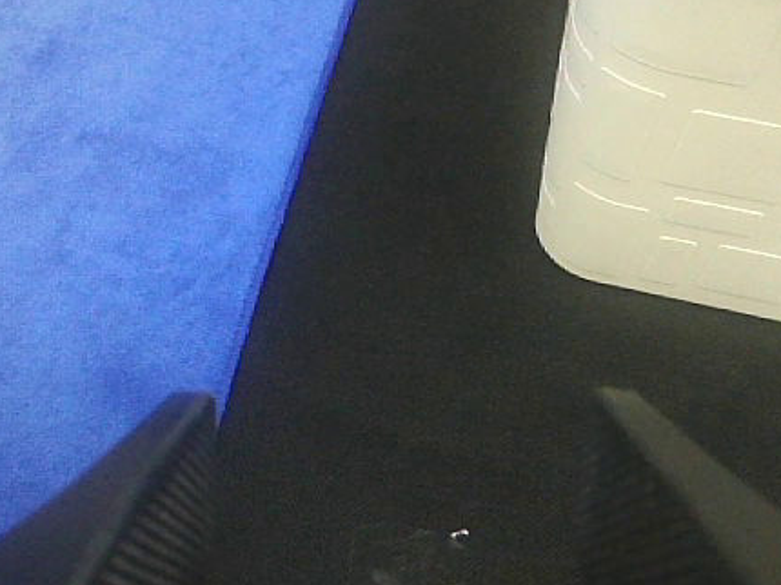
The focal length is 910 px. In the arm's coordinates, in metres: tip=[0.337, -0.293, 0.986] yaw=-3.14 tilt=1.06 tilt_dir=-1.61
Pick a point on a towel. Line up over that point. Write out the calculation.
Towel: pixel (51, 124)
Going straight down, the gripper lands: below the picture
Offset right in the picture ≈ -0.157 m
Offset up in the picture ≈ 0.296 m
Picture right, in the arm's axes = (cos(yaw), sin(yaw)) = (cos(-3.14), sin(-3.14)) = (-1.000, -0.002)
Picture up, in the arm's axes = (-sin(yaw), cos(yaw)) = (0.002, -1.000)
Move = offset right × picture right + offset up × picture up = -0.157 × (-1.000, -0.002) + 0.296 × (0.002, -1.000) = (0.158, -0.296) m
Goal = tip + move = (0.337, -0.293) + (0.158, -0.296) = (0.495, -0.589) m
Distance to move = √(0.158² + (-0.296)²) = 0.336 m
Lined up before the move (within 0.02 m)? 0.336 ≥ 0.02, so no
